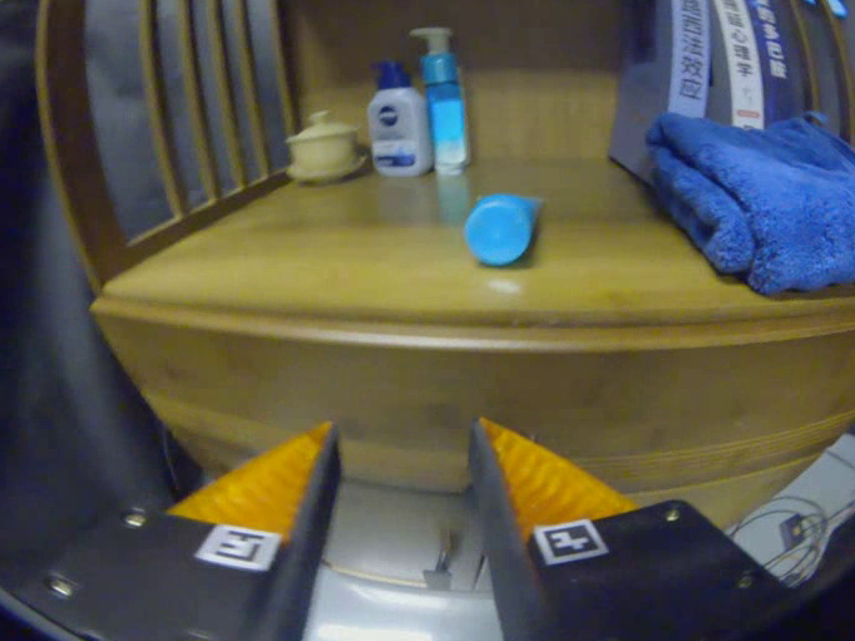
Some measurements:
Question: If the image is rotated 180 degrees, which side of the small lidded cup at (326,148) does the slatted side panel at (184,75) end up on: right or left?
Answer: right

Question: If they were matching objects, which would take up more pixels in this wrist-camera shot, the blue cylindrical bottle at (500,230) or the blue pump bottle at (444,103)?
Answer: the blue cylindrical bottle

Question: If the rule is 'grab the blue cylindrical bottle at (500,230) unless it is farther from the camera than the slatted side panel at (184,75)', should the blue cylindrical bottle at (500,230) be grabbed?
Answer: yes

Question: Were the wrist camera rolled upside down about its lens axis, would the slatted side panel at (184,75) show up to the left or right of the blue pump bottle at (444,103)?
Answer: right

